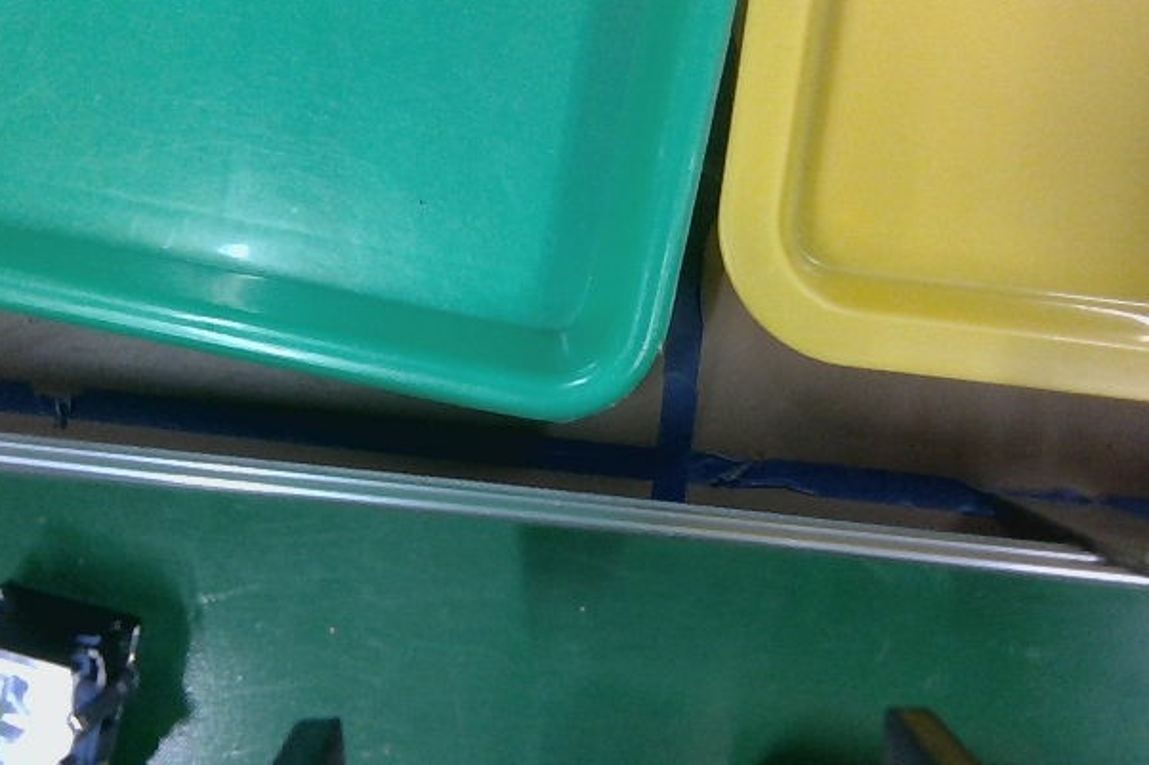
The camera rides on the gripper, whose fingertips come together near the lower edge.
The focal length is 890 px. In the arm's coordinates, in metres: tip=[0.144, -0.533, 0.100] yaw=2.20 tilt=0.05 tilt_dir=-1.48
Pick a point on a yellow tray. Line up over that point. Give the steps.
Yellow tray: pixel (934, 203)
Spot straight below the gripper: (602, 661)
Error right in the picture ≈ 0.092 m
Error up in the picture ≈ 0.105 m
Picture right, in the arm's axes = (cos(yaw), sin(yaw)) = (cos(2.20), sin(2.20)) = (-0.589, 0.808)
Picture up, in the arm's axes = (-sin(yaw), cos(yaw)) = (-0.808, -0.589)
Move = error right · picture right + error up · picture up = 0.092 · (-0.589, 0.808) + 0.105 · (-0.808, -0.589) = (-0.139, 0.012) m
Target = tip + move = (0.144, -0.533) + (-0.139, 0.012) = (0.005, -0.521) m
Length of the move = √((-0.139)² + 0.012²) = 0.140 m
Lined up before the move (within 0.02 m)? 0.140 ≥ 0.02, so no
